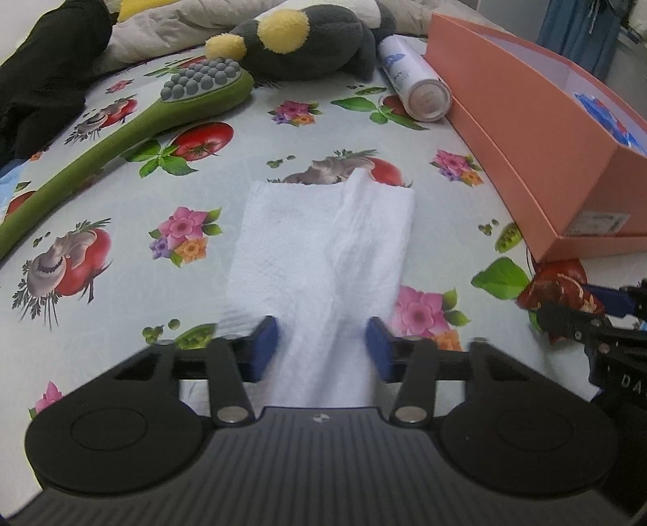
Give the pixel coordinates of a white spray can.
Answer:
[417, 81]

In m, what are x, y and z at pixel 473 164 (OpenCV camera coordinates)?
(0.153, -0.093, 0.271)

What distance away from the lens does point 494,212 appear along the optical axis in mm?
231

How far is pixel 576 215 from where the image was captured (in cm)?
15.4

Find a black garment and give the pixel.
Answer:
(49, 69)

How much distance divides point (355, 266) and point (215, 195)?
0.127 m

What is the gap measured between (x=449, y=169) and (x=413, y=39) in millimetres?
424

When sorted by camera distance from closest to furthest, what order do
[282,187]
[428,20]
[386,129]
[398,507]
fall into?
[398,507] → [282,187] → [386,129] → [428,20]

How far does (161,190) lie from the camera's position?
233mm

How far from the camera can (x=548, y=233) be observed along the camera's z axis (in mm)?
182

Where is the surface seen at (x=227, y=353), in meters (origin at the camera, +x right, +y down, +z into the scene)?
(-0.030, 0.031, 0.088)

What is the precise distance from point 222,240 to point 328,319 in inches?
3.77

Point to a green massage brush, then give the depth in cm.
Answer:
[121,134], 24.7 cm

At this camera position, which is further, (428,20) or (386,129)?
(428,20)

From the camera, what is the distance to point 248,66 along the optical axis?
1.075 ft

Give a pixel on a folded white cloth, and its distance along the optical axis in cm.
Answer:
[324, 239], 19.5 cm

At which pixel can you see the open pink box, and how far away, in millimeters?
(526, 121), 190 millimeters

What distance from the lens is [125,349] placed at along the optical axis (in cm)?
15.2

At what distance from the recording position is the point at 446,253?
20.2 centimetres

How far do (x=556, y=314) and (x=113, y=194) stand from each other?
365 mm

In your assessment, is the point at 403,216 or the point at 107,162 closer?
the point at 403,216

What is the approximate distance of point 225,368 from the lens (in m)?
0.079
